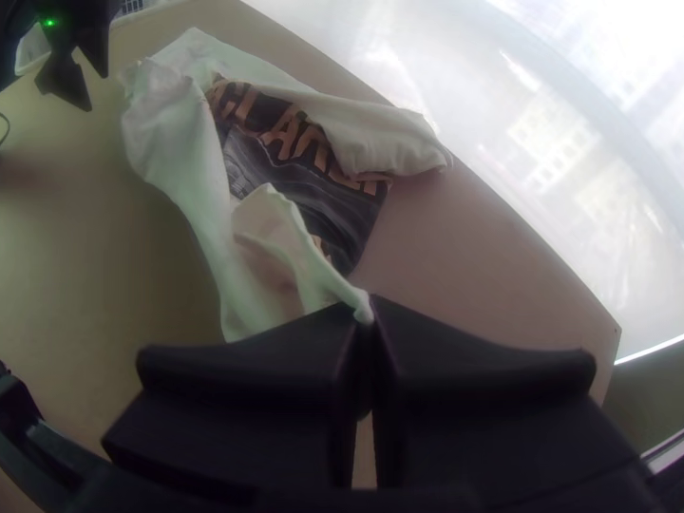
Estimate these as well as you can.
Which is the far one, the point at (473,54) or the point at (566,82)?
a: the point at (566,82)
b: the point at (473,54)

b

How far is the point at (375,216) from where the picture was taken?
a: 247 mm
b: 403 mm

b

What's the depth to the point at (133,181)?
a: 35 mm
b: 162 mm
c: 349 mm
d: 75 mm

c

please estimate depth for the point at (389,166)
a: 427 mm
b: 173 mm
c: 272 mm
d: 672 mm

a

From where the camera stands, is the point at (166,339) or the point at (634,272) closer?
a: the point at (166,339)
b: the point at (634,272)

a

